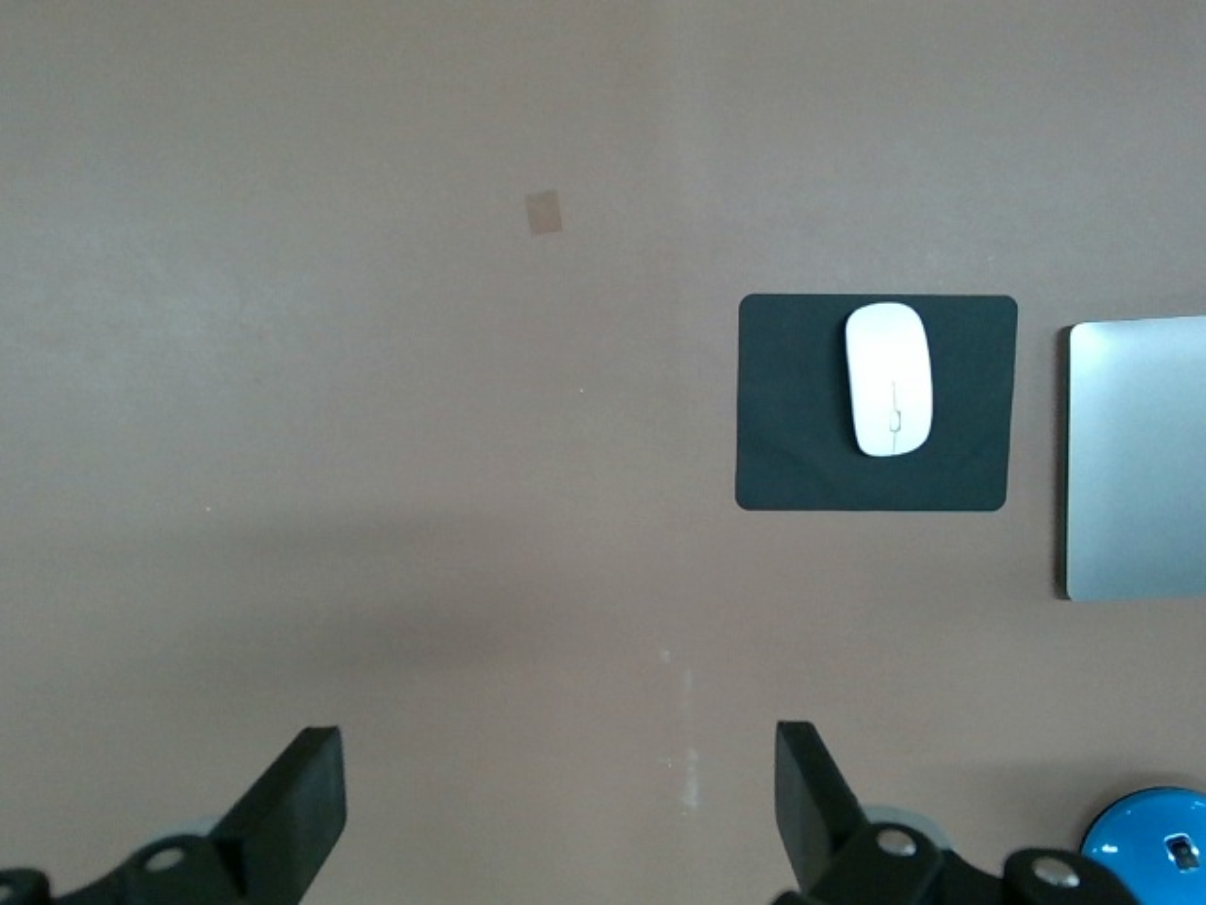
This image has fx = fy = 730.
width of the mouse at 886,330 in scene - 2.3 in.
